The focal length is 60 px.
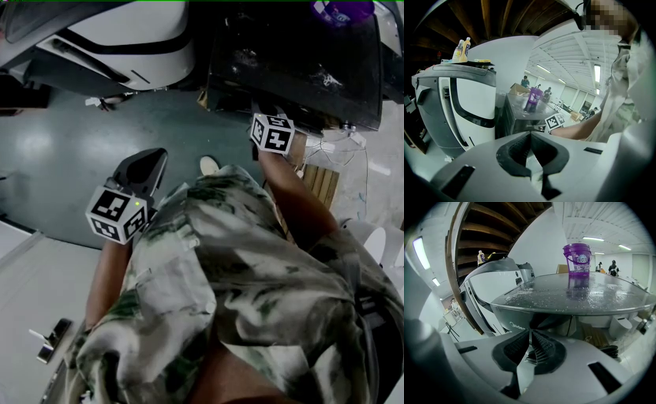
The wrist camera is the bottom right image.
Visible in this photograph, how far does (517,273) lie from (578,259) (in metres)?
0.501

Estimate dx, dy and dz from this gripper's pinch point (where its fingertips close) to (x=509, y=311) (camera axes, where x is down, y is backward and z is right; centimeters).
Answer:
(-3.0, -1.8, -4.0)

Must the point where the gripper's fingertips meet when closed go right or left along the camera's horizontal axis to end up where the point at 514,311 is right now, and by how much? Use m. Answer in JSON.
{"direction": "left", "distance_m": 0.028}

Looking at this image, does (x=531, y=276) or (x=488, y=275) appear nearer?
(x=488, y=275)

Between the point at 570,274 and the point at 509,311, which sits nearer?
the point at 509,311

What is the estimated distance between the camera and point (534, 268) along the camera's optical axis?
4.217ft

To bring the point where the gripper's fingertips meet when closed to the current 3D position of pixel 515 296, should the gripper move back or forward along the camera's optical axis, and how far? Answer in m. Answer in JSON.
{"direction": "forward", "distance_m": 0.044}

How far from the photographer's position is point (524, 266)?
0.989 m

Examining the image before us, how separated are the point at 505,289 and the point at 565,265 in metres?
1.004

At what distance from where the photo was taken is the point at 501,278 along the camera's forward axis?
0.363 m

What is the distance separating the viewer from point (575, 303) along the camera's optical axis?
0.090 m

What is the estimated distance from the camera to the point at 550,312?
0.092 m

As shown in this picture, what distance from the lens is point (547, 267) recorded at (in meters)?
1.189

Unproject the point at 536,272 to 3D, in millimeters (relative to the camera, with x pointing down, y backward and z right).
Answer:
(-685, -1301, 138)

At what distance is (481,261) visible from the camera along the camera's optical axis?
44.6 centimetres

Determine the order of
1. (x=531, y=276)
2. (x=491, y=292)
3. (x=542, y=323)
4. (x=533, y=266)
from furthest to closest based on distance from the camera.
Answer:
(x=533, y=266)
(x=531, y=276)
(x=491, y=292)
(x=542, y=323)

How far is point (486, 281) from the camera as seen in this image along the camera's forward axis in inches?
12.91

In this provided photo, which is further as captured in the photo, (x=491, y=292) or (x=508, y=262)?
(x=508, y=262)

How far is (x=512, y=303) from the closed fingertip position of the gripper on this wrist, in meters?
0.064

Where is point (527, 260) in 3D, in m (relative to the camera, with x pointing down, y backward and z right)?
(-0.975, -1.244, -0.074)

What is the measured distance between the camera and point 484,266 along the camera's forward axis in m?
0.314

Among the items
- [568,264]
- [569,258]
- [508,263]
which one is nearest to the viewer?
[569,258]

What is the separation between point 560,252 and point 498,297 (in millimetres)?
1517

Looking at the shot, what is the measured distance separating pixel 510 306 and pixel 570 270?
1.246 ft

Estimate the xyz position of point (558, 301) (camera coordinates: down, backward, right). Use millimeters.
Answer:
(0, -103, 50)

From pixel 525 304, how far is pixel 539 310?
0.031 meters
